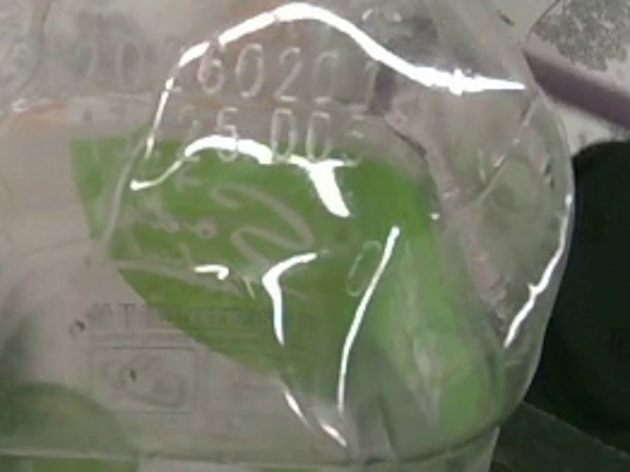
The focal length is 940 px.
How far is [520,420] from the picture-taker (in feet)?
0.329

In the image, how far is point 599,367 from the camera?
229mm

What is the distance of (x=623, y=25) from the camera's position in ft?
1.833

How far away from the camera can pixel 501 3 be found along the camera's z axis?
0.534m
